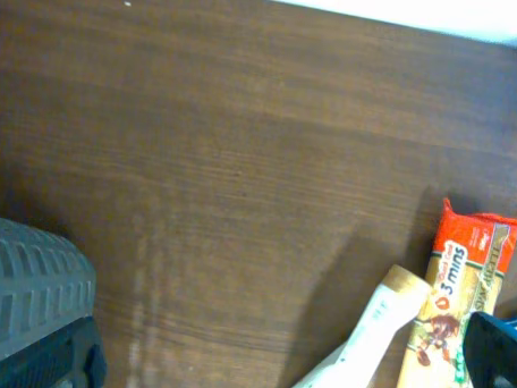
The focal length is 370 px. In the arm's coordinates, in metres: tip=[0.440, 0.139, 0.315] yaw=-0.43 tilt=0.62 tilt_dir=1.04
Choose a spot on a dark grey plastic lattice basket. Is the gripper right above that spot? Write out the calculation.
Dark grey plastic lattice basket: pixel (8, 277)
Where the gripper would land: (262, 279)
Gap right in the picture ≈ -0.155 m
Gap up in the picture ≈ 0.008 m
Picture right, in the arm's axes = (cos(yaw), sin(yaw)) = (cos(-0.43), sin(-0.43)) = (0.909, -0.417)
Picture up, in the arm's axes = (-sin(yaw), cos(yaw)) = (0.417, 0.909)
Move = gap right × picture right + gap up × picture up = -0.155 × (0.909, -0.417) + 0.008 × (0.417, 0.909) = (-0.138, 0.072) m
Target = tip + move = (0.440, 0.139) + (-0.138, 0.072) = (0.302, 0.211) m
Length of the move = √((-0.138)² + 0.072²) = 0.156 m
Lined up (within 0.02 m)? 0.156 ≥ 0.02, so no
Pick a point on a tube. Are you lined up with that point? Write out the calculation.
Tube: pixel (333, 385)
Where the gripper would land: (262, 279)
Gap right in the picture ≈ 0.075 m
Gap up in the picture ≈ -0.104 m
Picture right, in the arm's axes = (cos(yaw), sin(yaw)) = (cos(-0.43), sin(-0.43)) = (0.909, -0.417)
Picture up, in the arm's axes = (-sin(yaw), cos(yaw)) = (0.417, 0.909)
Move = gap right × picture right + gap up × picture up = 0.075 × (0.909, -0.417) + (-0.104) × (0.417, 0.909) = (0.025, -0.126) m
Target = tip + move = (0.440, 0.139) + (0.025, -0.126) = (0.465, 0.013) m
Length of the move = √(0.025² + (-0.126)²) = 0.128 m
Lined up (within 0.02 m)? 0.128 ≥ 0.02, so no
